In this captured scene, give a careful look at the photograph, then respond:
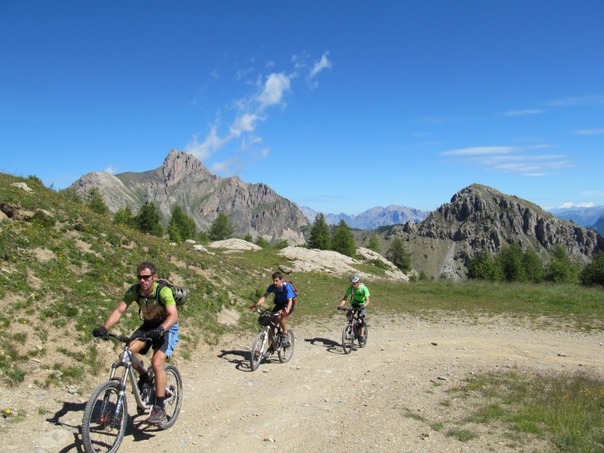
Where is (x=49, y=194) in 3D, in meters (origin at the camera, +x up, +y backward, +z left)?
(2.05, -24.82, 16.12)

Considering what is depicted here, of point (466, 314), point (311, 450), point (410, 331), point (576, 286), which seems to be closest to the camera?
point (311, 450)

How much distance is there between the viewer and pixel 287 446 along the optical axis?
7924mm

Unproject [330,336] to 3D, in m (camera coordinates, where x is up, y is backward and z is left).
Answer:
(-5.39, -18.67, -1.40)

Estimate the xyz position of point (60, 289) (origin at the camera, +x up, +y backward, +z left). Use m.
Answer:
(-2.13, -13.14, 8.16)

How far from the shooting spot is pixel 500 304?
98.5 ft

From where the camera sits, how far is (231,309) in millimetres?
19086

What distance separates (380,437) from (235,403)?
3.85 metres

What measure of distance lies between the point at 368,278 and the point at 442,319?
66.9 feet

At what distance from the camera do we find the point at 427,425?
8.78 m

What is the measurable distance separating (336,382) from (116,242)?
13.7 metres

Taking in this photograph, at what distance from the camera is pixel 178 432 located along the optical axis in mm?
8237

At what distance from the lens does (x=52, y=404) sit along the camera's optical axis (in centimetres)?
877

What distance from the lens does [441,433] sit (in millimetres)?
8324

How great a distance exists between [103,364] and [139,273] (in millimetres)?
5012

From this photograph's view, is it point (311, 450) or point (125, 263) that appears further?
point (125, 263)

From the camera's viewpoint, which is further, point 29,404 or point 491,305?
point 491,305

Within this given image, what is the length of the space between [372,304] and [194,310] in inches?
604

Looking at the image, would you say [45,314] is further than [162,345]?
Yes

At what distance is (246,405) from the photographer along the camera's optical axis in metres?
9.85

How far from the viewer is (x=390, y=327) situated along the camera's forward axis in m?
21.5

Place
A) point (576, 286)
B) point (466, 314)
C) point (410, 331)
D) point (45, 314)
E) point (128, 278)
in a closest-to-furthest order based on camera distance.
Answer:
1. point (45, 314)
2. point (128, 278)
3. point (410, 331)
4. point (466, 314)
5. point (576, 286)

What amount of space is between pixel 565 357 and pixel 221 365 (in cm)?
1452
